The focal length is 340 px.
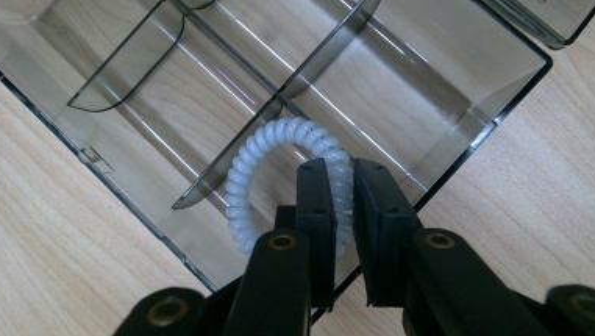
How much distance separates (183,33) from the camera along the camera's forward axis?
15.5cm

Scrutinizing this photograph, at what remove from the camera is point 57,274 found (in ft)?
0.53

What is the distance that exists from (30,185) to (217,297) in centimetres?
15.0

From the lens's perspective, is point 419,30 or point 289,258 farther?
point 419,30

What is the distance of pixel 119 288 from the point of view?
0.16 m

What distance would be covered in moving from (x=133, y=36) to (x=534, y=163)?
174 mm

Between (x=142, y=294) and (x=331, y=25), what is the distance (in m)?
0.15

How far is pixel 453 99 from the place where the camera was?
144 millimetres

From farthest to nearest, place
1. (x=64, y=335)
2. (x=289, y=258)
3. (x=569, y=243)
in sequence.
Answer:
(x=64, y=335) > (x=569, y=243) > (x=289, y=258)

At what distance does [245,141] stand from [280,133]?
0.045 ft

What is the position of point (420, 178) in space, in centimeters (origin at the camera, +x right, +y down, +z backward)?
(4.7, 0.4, -12.8)

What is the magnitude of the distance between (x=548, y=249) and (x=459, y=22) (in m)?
0.10

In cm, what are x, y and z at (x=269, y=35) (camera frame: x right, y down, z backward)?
(-1.3, -6.0, -15.2)

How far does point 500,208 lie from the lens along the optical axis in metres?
0.14

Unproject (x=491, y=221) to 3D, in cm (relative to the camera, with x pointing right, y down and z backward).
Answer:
(8.2, 2.3, -14.1)

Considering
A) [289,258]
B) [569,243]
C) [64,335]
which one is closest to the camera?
[289,258]

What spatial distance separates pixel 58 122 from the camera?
116 millimetres

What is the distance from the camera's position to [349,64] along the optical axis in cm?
14.8

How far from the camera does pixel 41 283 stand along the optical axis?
0.16 metres

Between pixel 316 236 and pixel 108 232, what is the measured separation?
12.6 centimetres

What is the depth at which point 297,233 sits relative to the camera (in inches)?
2.82

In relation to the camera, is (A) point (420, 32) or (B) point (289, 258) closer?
(B) point (289, 258)
